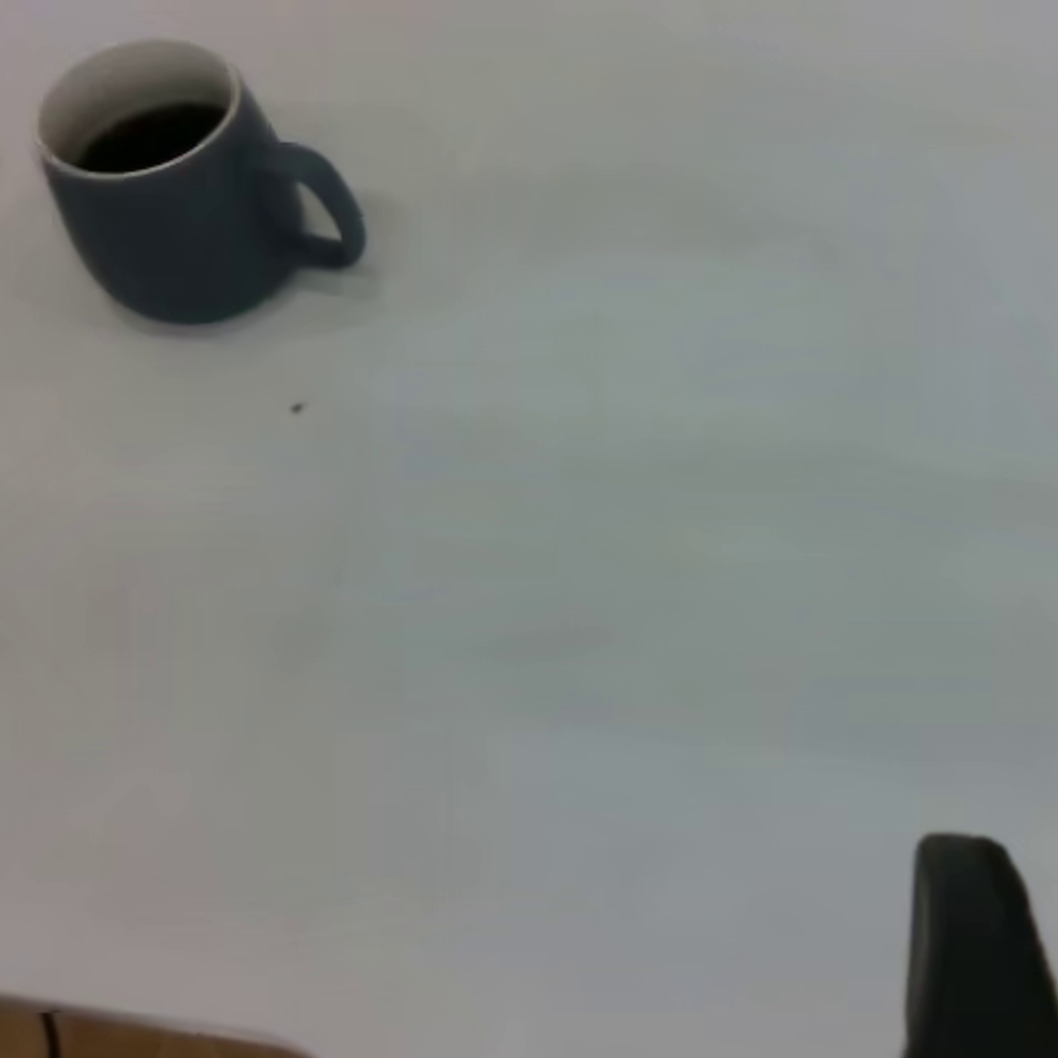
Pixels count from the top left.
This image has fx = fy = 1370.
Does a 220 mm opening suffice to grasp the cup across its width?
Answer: yes
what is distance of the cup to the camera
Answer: Its depth is about 538 mm.
